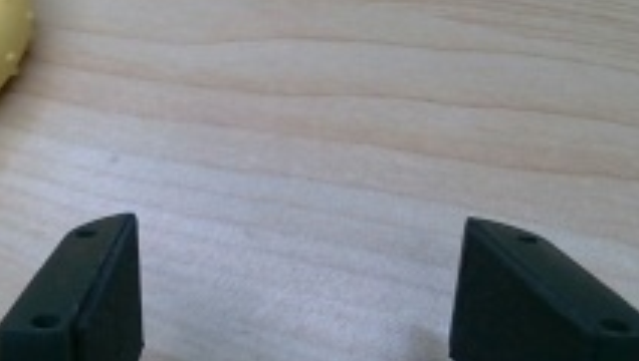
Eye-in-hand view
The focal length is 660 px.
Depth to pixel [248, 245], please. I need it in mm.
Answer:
124 millimeters
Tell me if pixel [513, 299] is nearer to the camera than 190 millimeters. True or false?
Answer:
true
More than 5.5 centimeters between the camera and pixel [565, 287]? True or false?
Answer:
true
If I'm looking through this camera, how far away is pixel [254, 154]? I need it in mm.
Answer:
136 millimeters
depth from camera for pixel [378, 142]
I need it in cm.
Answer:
13.9 centimeters
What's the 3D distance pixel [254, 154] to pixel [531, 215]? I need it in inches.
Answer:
2.2 inches
